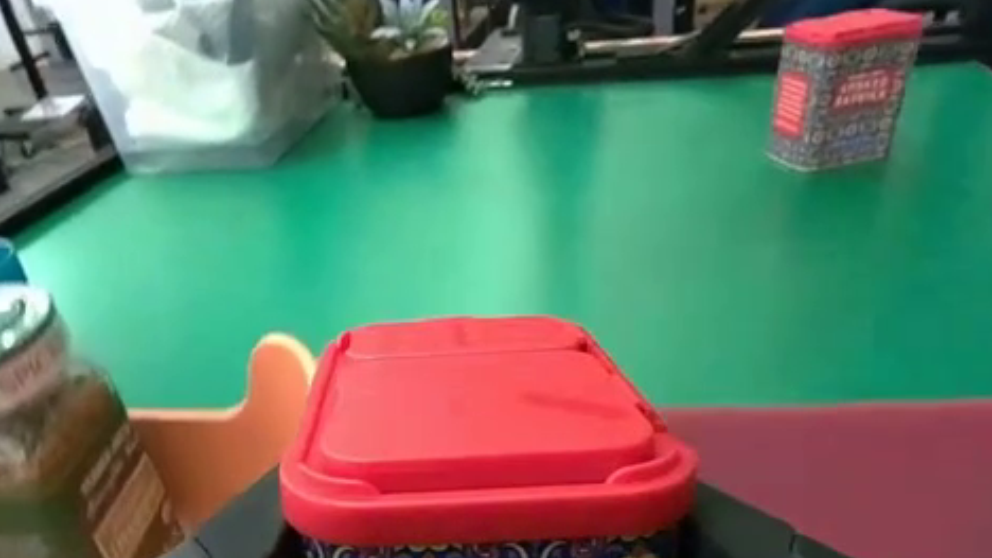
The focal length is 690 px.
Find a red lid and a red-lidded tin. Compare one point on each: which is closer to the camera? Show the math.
Red lid: pixel (865, 26), depth ≈ 40.6 cm
Red-lidded tin: pixel (488, 469), depth ≈ 7.0 cm
Compare the depths: 7.0 < 40.6
Closer: red-lidded tin
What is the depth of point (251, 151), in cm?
58.8
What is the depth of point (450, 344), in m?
0.10
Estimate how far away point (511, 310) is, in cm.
36.5
